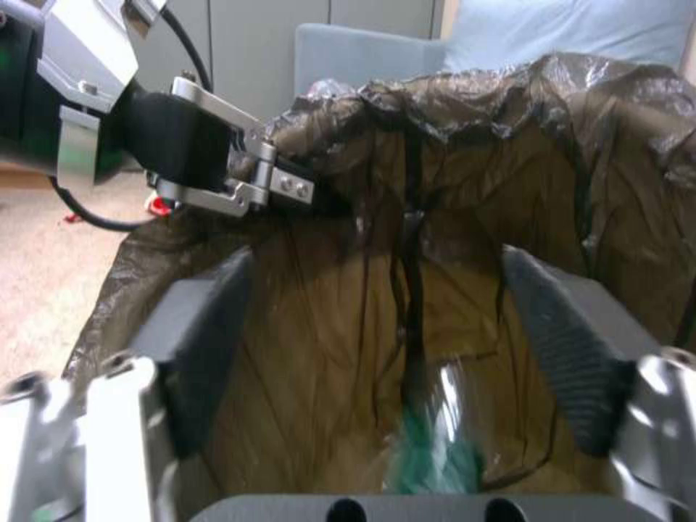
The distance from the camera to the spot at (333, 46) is 1.6 metres.
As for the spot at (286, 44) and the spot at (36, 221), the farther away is the spot at (286, 44).
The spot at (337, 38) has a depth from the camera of 1.6 metres.
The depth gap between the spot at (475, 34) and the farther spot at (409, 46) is 0.6 metres.
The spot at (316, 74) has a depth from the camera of 1.6 metres.
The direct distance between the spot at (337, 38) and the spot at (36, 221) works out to 1.3 metres.
